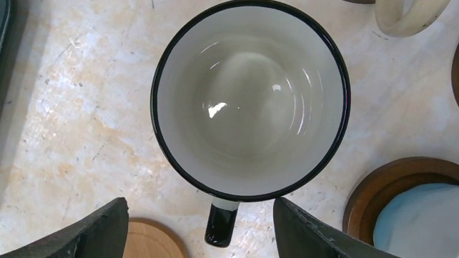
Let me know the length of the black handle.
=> 0.8 inches.
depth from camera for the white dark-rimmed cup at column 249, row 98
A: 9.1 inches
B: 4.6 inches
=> A
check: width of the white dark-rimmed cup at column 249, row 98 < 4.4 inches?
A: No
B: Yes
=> B
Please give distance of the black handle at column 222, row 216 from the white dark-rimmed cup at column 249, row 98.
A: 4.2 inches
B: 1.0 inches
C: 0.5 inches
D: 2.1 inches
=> A
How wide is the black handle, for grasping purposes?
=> 0.5 inches.
